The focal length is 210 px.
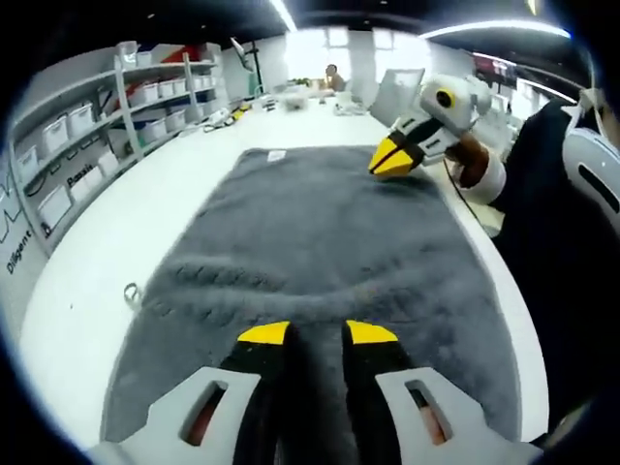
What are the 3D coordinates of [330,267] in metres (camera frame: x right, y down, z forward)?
(0.014, 0.030, 0.169)

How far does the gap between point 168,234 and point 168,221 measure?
0.04 m

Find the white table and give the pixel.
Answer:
(87, 281)

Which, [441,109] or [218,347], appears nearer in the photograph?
[218,347]

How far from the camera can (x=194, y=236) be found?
218mm

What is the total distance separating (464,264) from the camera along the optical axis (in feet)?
0.49

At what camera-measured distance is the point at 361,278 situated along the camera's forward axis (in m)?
0.16

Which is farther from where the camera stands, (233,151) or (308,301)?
(233,151)

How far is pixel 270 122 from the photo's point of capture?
28.99 inches

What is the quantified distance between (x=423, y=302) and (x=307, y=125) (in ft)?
2.05

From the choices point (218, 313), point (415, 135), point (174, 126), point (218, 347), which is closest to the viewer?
point (218, 347)

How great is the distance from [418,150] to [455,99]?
0.290 feet

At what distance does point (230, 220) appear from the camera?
23.6cm

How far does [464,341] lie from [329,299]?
109 mm

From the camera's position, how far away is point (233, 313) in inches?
5.58

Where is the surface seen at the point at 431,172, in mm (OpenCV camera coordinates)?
(196, -98, 292)

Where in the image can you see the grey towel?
[310, 242]

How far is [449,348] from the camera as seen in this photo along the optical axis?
10.0cm

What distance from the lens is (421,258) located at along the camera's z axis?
0.539ft
